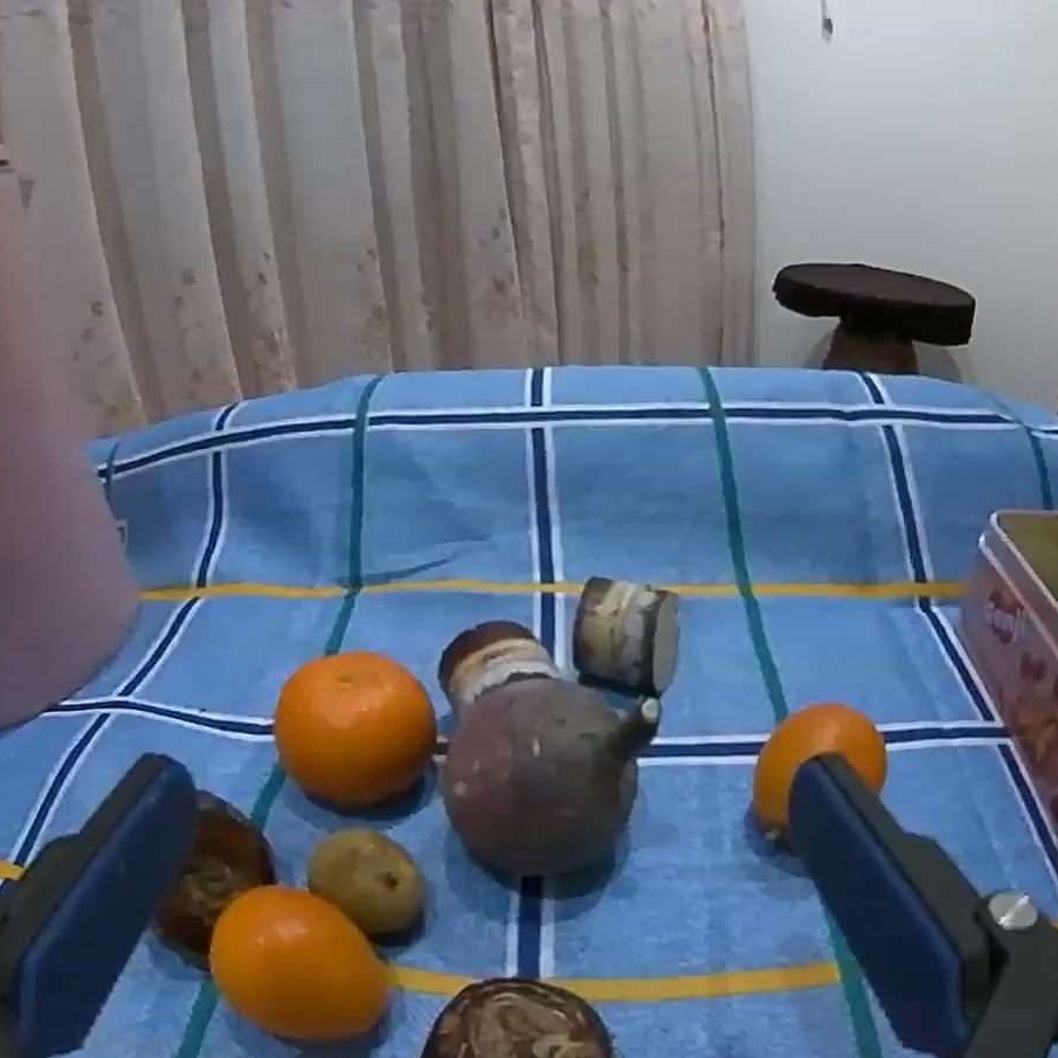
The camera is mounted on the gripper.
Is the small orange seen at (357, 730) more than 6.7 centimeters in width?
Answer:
No.
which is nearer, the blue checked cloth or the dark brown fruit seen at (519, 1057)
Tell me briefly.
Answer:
The dark brown fruit, I think.
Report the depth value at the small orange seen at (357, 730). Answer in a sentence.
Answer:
It's roughly 18.5 centimeters from the lens.
